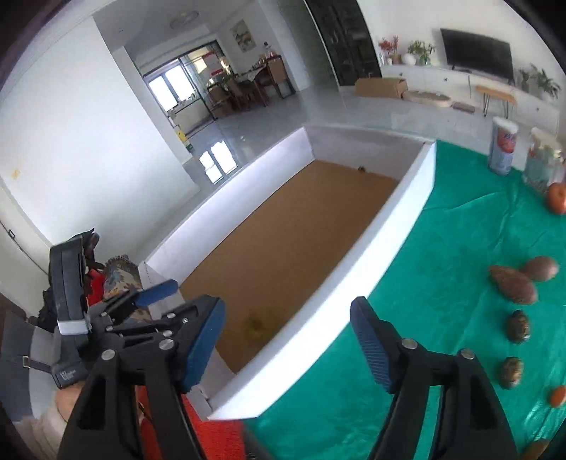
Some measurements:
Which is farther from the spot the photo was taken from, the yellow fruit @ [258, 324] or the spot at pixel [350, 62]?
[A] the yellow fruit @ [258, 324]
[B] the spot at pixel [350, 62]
[B]
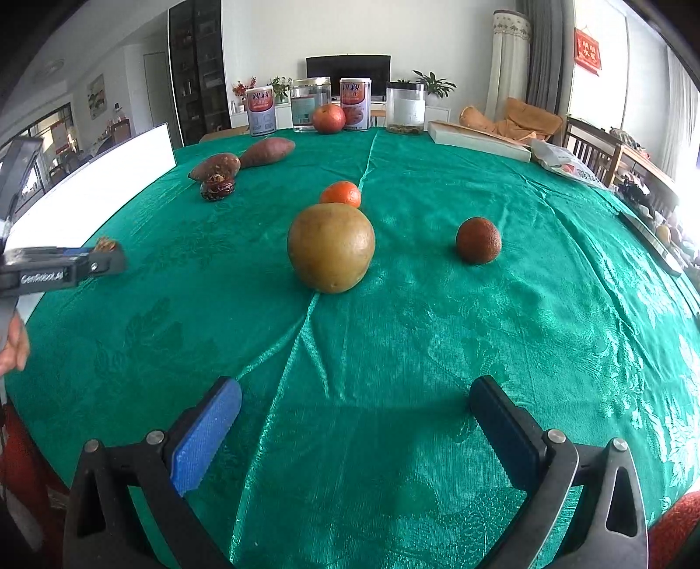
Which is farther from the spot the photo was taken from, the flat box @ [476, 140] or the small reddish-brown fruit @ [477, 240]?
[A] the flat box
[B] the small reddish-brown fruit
[A]
